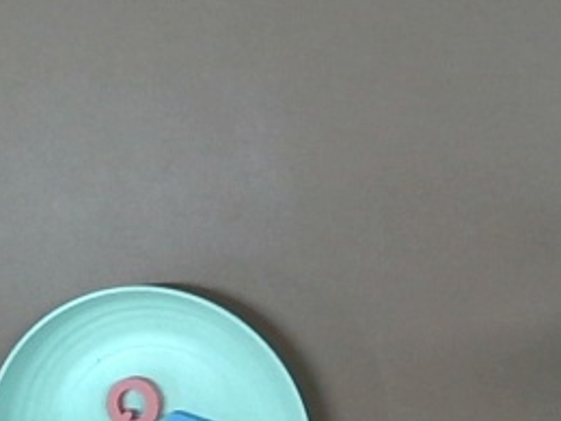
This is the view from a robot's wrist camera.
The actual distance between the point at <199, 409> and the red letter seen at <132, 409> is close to 4 cm.
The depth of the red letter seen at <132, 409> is 51 cm.
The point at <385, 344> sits 49 cm from the camera.
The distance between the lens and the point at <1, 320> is 52 cm.
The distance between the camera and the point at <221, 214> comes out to 50 cm.
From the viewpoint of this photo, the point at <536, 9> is 48 cm away.
